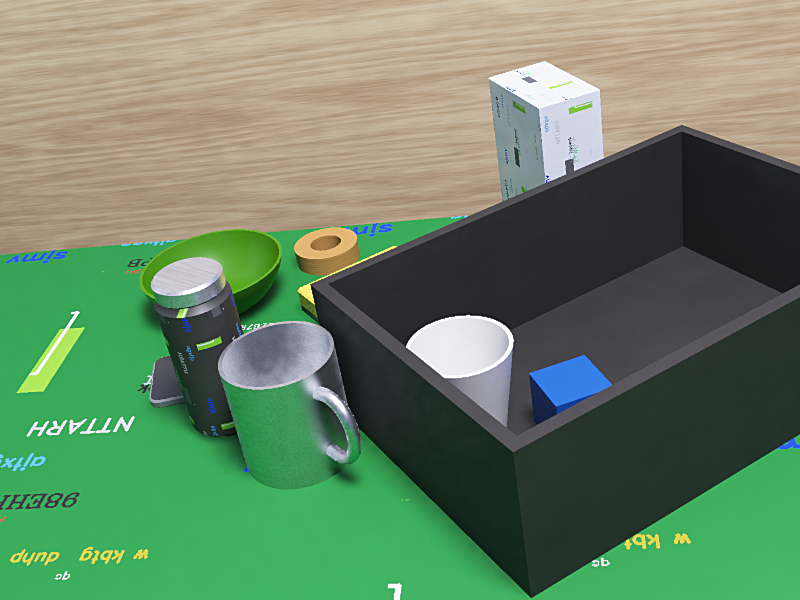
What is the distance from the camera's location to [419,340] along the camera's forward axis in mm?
794

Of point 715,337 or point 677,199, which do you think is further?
point 677,199

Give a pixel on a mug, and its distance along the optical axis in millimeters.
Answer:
(292, 413), 748 millimeters

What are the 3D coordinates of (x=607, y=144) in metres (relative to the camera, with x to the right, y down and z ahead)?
(0.281, -0.210, 1.419)

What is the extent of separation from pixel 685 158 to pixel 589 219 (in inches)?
4.33

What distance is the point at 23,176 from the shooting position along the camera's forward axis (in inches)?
60.95

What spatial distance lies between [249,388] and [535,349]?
0.264 m

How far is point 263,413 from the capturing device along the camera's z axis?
748 millimetres

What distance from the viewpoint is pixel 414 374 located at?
68.4 centimetres

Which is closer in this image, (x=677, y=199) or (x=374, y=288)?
(x=374, y=288)

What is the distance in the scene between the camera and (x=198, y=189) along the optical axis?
1.527 meters

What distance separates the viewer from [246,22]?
4.541 ft

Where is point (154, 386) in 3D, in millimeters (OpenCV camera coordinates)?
(-214, 75, 915)

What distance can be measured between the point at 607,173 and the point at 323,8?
23.69 inches

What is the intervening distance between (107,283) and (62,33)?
1.597ft

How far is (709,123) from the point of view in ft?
4.552

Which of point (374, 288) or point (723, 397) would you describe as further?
point (374, 288)

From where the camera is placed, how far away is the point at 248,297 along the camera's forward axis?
97.4 cm
